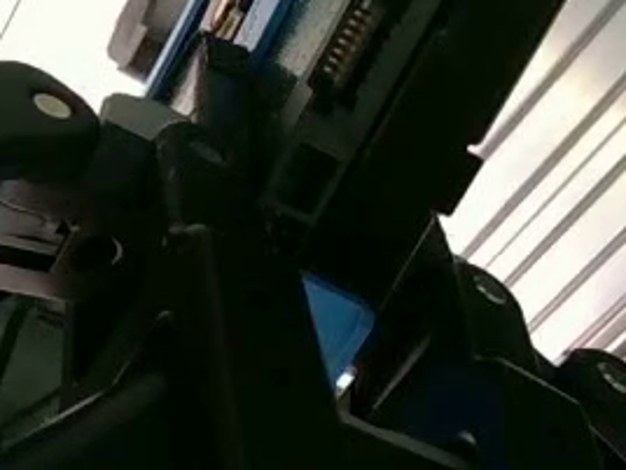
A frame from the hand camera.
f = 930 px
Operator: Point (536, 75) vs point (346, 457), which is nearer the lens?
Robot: point (346, 457)
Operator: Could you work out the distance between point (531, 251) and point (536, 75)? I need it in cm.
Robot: 13cm
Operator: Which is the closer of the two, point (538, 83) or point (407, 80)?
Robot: point (407, 80)
